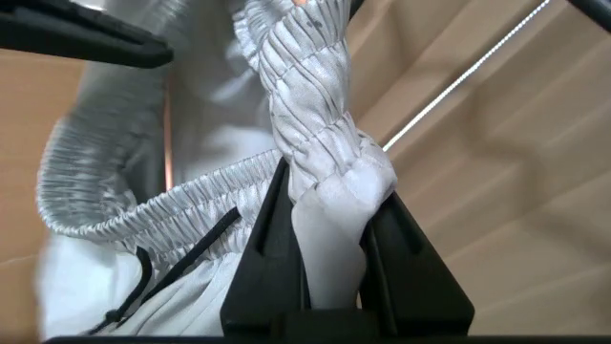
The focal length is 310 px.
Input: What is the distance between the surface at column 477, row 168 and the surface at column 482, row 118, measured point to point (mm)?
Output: The actual distance between the surface at column 477, row 168 and the surface at column 482, row 118 is close to 90 mm.
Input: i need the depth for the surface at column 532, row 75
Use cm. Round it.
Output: Looking through the camera, the surface at column 532, row 75 is about 47 cm away.
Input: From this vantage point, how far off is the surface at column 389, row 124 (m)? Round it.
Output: The surface at column 389, row 124 appears at a camera distance of 0.65 m.
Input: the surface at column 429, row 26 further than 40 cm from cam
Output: yes
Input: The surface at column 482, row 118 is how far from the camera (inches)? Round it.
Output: The z-distance from the camera to the surface at column 482, row 118 is 21 in.
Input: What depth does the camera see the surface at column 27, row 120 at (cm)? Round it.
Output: Seen from the camera, the surface at column 27, row 120 lies at a depth of 104 cm.
